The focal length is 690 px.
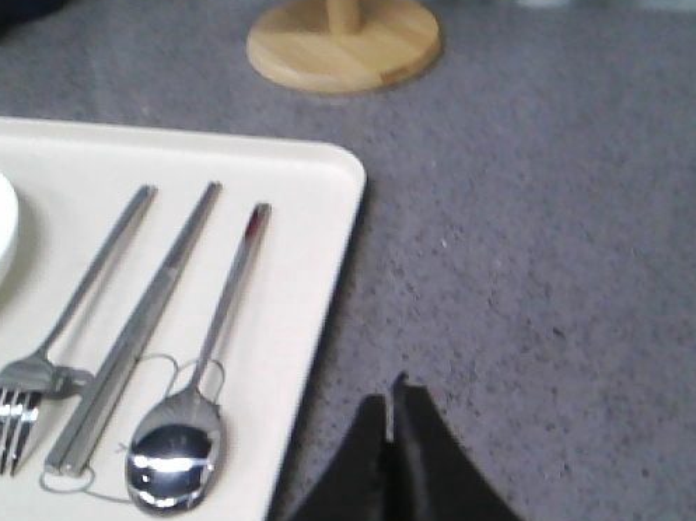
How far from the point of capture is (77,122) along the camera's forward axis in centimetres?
47.4

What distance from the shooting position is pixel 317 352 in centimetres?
32.4

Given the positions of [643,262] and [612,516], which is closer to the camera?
[612,516]

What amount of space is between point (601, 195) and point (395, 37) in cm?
21.2

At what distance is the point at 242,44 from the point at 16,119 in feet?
0.582

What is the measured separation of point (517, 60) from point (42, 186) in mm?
339

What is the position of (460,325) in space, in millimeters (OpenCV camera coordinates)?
(54, 31, 330)

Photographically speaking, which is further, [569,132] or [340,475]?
[569,132]

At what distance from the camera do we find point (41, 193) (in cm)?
41.7

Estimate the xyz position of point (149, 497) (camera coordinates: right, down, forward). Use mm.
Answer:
(-76, 91, 270)

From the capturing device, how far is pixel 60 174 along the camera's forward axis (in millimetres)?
430

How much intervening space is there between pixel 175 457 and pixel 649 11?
1.674ft

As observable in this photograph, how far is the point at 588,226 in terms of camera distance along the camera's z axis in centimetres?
37.8

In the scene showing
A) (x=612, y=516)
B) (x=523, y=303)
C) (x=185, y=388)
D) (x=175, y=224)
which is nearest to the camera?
(x=612, y=516)

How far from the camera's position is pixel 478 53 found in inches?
20.57

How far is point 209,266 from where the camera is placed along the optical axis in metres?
0.368

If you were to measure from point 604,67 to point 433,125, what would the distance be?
0.147 metres

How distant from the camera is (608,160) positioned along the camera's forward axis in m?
0.421

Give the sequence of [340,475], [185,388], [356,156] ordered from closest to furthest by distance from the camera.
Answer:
1. [340,475]
2. [185,388]
3. [356,156]

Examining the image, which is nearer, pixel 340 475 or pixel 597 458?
pixel 340 475

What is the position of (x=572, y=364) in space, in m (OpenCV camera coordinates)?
(0.102, 0.047, 0.309)

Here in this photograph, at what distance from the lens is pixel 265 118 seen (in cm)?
47.1

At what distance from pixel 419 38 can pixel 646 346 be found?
11.84 inches
